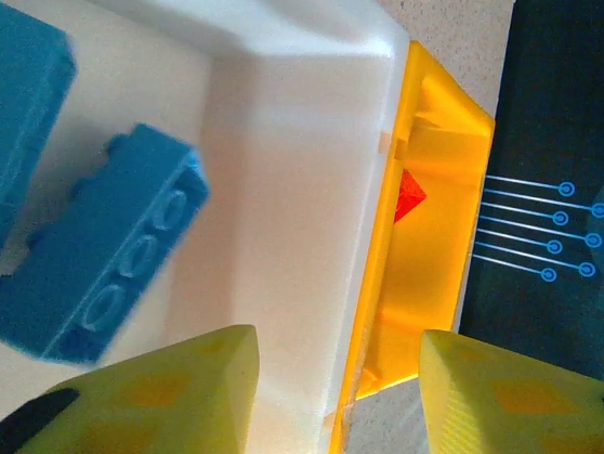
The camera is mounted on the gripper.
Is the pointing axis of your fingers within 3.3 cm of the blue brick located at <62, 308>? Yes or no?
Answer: No.
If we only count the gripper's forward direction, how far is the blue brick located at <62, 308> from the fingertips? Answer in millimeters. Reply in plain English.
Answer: Looking down the gripper's axis, the fingertips are behind the blue brick located at <62, 308> by 7 mm.
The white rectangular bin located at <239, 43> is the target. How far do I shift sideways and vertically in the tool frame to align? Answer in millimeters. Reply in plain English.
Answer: The alignment correction needed for the white rectangular bin located at <239, 43> in gripper coordinates is 33 mm to the left and 54 mm up.
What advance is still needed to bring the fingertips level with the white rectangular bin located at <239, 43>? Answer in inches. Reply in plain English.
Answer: Ignoring sideways offset, the white rectangular bin located at <239, 43> is ahead of the fingertips along the gripper's axis by 3.1 in.
